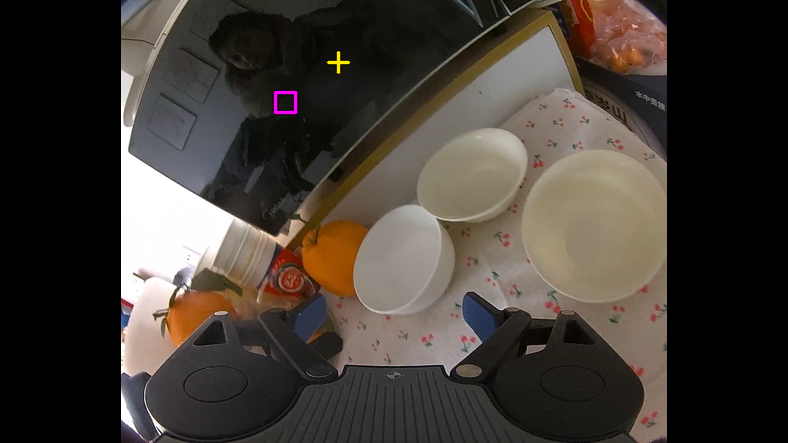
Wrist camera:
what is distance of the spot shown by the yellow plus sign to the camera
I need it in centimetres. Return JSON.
{"estimate_cm": 17.9}

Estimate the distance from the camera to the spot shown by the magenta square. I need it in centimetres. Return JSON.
{"estimate_cm": 19.3}

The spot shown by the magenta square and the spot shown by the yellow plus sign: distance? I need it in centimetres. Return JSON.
{"estimate_cm": 6.0}

